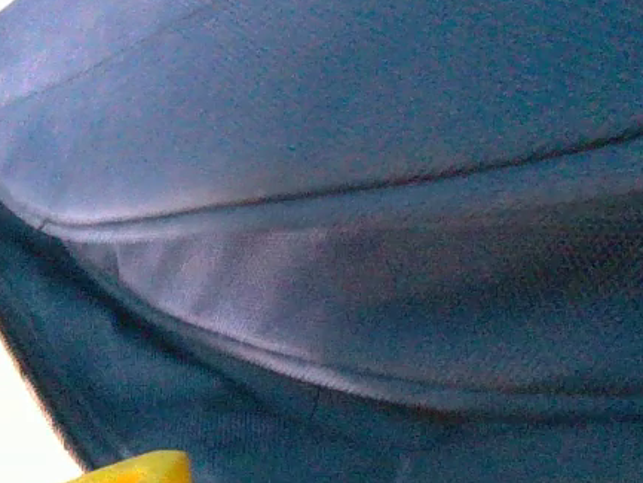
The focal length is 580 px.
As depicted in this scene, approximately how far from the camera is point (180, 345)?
0.441 feet

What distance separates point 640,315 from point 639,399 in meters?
0.011

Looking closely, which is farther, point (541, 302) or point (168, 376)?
point (168, 376)

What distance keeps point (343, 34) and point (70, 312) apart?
111mm

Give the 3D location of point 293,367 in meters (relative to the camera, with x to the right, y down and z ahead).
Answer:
(-0.005, 0.024, 0.110)

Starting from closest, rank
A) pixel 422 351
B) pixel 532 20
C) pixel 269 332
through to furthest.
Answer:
1. pixel 532 20
2. pixel 422 351
3. pixel 269 332

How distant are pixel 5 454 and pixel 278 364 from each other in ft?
1.288

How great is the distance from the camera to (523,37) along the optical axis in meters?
0.071

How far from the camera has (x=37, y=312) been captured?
0.159 metres

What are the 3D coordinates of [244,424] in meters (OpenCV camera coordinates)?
(-0.015, 0.037, 0.116)

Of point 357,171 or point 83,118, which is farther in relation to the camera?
point 83,118

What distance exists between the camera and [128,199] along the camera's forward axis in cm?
12.6

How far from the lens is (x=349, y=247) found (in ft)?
0.316

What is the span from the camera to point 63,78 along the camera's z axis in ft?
0.442

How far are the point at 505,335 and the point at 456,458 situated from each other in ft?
0.072

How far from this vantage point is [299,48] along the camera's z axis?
0.293 ft

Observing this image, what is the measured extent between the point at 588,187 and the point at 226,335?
79mm

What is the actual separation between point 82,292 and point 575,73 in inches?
5.33

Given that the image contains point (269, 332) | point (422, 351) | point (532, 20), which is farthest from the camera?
point (269, 332)

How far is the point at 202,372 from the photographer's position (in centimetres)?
12.9

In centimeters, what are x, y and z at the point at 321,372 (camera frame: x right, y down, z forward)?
(0.0, 2.4, 10.4)

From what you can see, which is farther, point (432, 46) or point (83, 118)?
point (83, 118)

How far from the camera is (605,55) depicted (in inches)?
2.59
